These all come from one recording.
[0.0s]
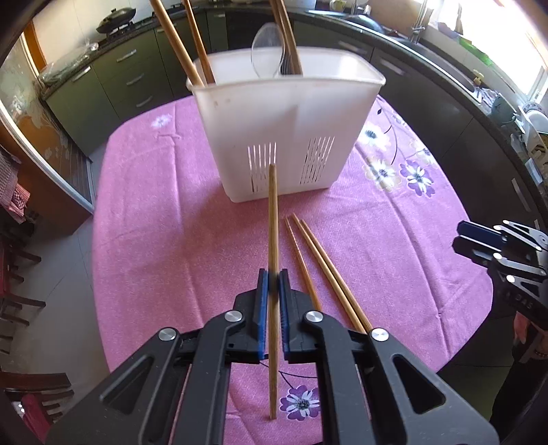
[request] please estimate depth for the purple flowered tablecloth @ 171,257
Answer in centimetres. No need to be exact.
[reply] 22 cm
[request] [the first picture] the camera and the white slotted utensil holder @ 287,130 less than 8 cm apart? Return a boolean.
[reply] false
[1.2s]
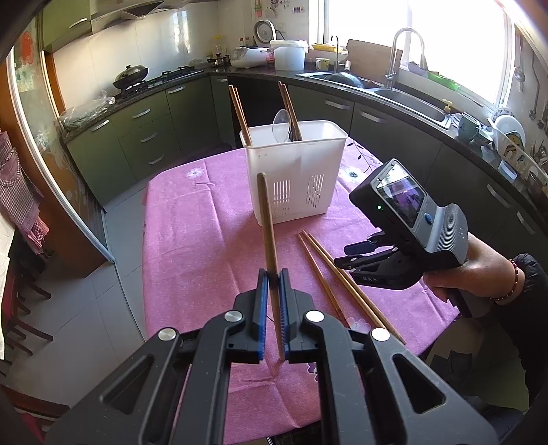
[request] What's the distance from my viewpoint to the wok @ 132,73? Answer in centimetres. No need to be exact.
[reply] 102 cm
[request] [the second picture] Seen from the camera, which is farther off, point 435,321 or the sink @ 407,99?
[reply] the sink @ 407,99
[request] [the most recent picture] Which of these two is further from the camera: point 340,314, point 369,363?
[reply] point 340,314
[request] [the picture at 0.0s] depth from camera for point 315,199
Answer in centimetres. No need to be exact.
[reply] 25 cm
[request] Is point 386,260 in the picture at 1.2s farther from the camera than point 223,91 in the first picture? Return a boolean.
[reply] true
